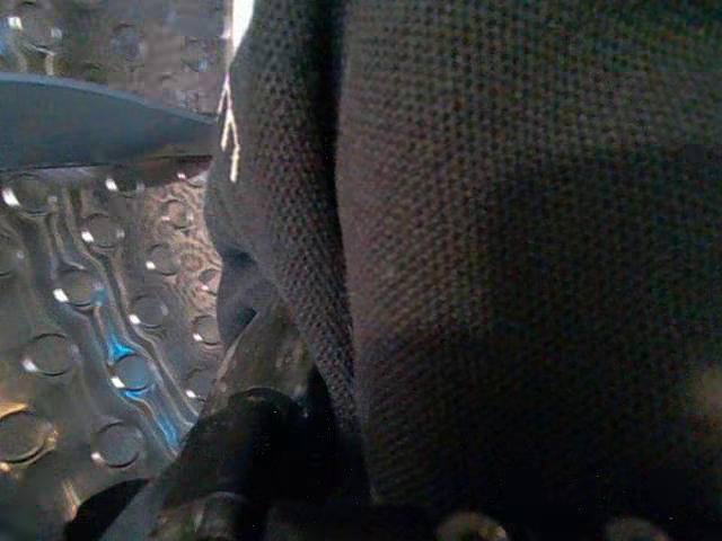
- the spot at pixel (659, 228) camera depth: 54 millimeters
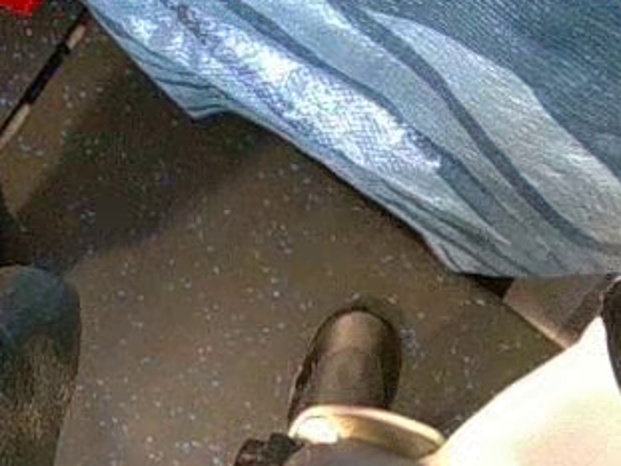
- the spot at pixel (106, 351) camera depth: 633 millimeters
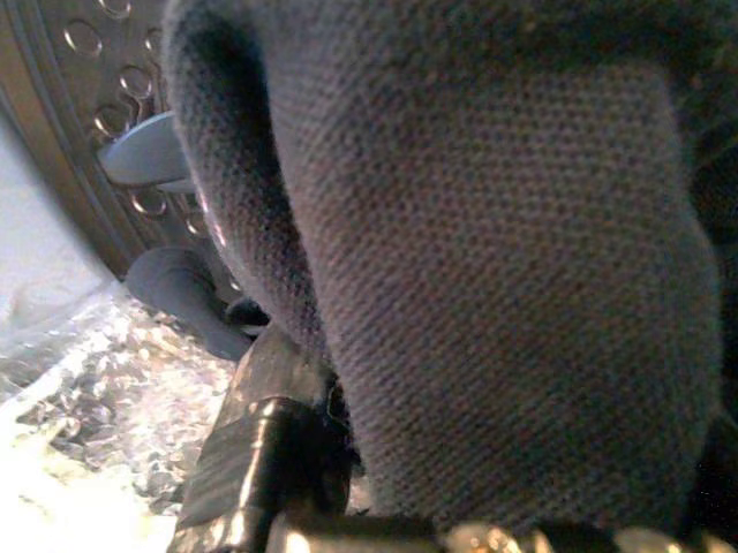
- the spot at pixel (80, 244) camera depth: 237 millimeters
